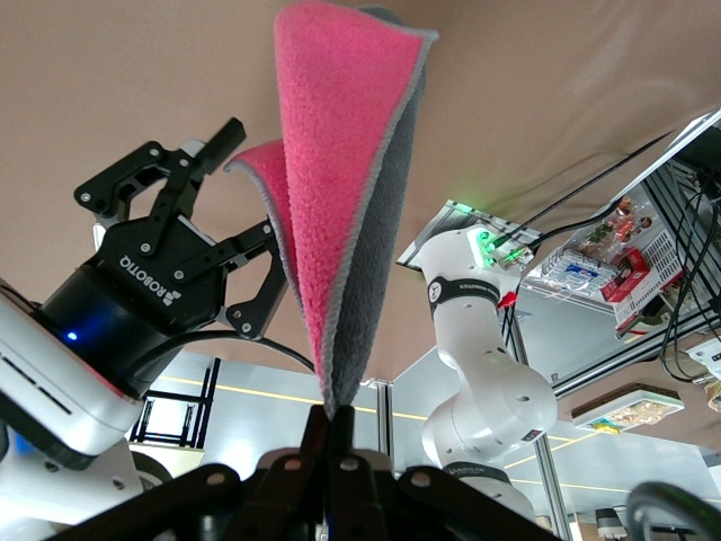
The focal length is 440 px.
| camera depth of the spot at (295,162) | 16 centimeters. |
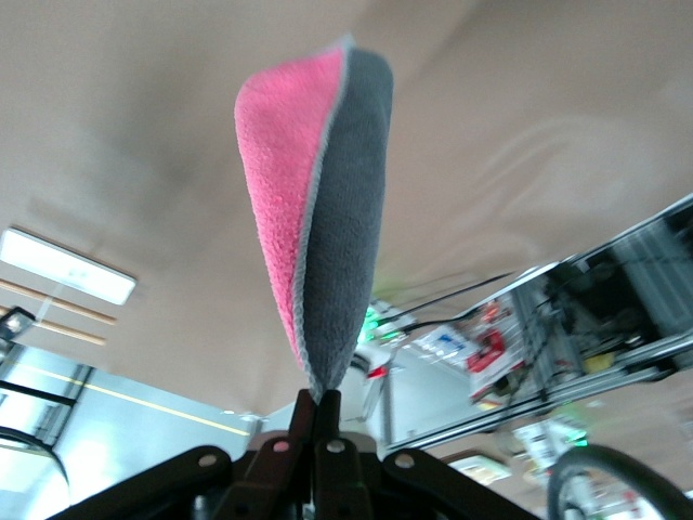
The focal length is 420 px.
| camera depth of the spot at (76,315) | 99 centimeters. |
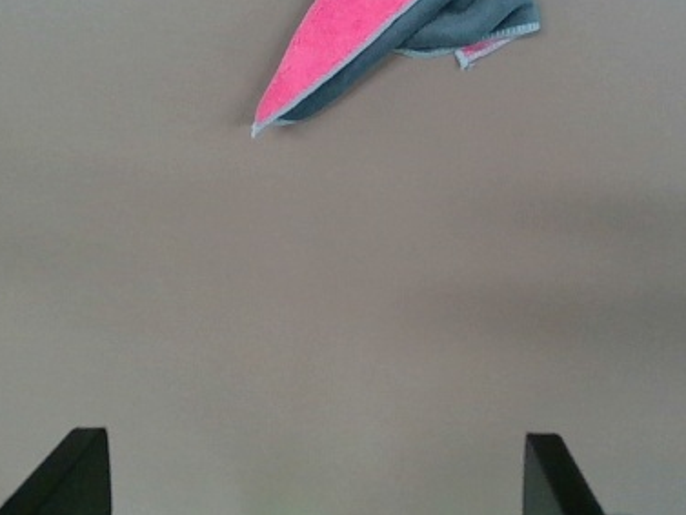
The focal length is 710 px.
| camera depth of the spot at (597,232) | 58 centimeters. |
